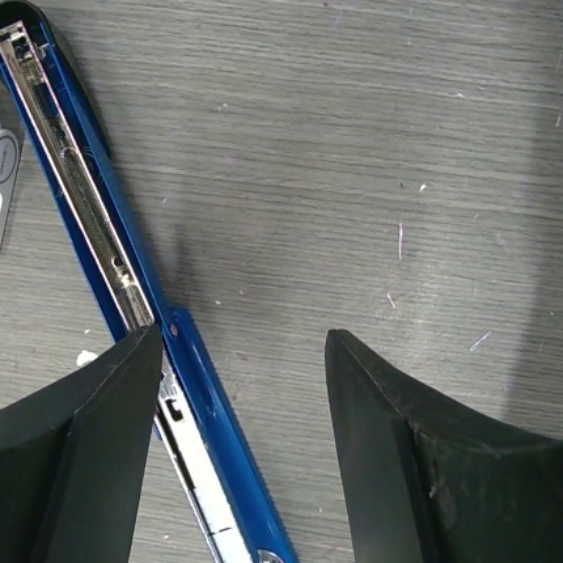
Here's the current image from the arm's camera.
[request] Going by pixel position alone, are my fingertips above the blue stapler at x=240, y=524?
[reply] Yes.
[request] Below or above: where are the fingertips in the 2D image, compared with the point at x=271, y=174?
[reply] Below.
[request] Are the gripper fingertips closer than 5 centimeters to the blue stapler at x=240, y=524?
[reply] No.
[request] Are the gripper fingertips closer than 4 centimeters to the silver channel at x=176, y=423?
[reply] No.
